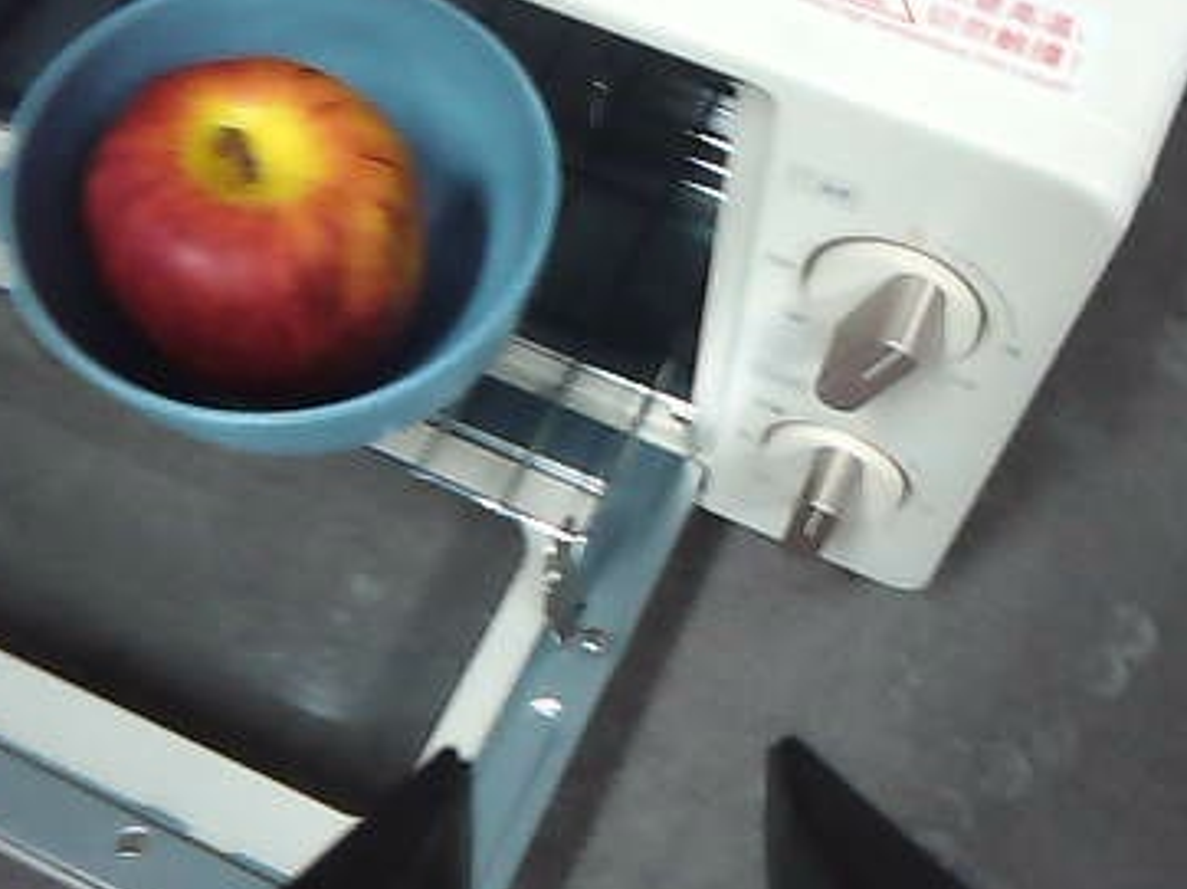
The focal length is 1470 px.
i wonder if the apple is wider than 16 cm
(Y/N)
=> N
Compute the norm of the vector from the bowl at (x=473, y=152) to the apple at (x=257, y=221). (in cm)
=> The segment joining the bowl and the apple has a length of 6.8 cm.
